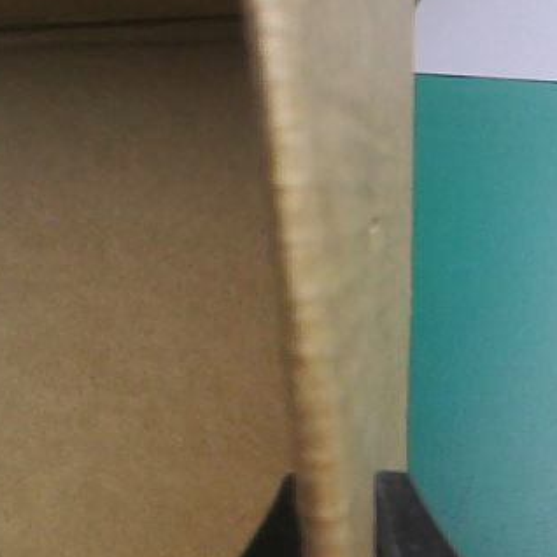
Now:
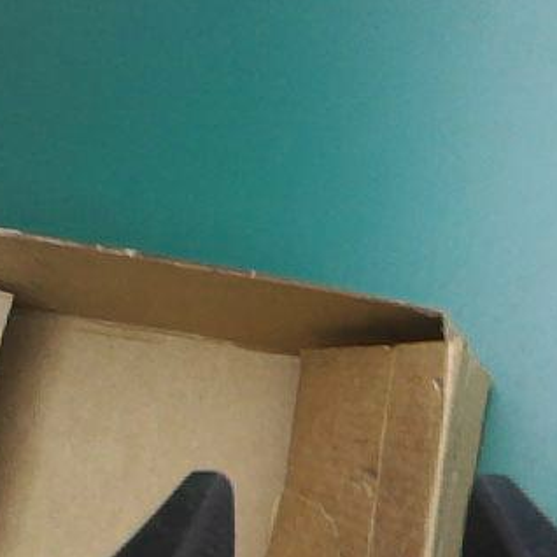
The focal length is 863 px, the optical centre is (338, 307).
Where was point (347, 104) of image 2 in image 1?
[443, 249]
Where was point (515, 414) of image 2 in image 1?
[543, 477]
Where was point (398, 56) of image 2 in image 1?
[483, 221]
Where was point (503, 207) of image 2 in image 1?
[549, 329]
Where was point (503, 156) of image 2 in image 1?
[553, 295]
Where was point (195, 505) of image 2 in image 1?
on the gripper
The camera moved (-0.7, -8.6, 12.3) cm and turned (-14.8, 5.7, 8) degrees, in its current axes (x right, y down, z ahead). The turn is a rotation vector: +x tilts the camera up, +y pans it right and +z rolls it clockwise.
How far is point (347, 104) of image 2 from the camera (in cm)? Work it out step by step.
Match in image 1: (443, 249)
Lens distortion: small
Corrected for the turn = (443, 249) rotated by (14.8, -5.7, -8) degrees = (334, 9)
Disparity in y = 9 - 104 = -95 px
Pixels from centre = 9 - 307 = -298 px
Depth = (focal length * move down - pixels from centre * move ahead) / disparity = (863 * (-8.6) - (-298) * 12.3) / (-95) = (-7421.8 - (-3665.4)) / (-95) = -3756.4 / (-95) = 39.5 cm
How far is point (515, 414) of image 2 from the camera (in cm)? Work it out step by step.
Match in image 1: (543, 477)
Lens distortion: small
Corrected for the turn = (543, 477) rotated by (14.8, -5.7, -8) degrees = (457, 228)
Disparity in y = 228 - 414 = -186 px
Pixels from centre = 228 - 307 = -79 px
Depth = (focal length * move down - pixels from centre * move ahead) / disparity = (863 * (-8.6) - (-79) * 12.3) / (-186) = (-7421.8 - (-971.7)) / (-186) = -6450.1 / (-186) = 34.7 cm
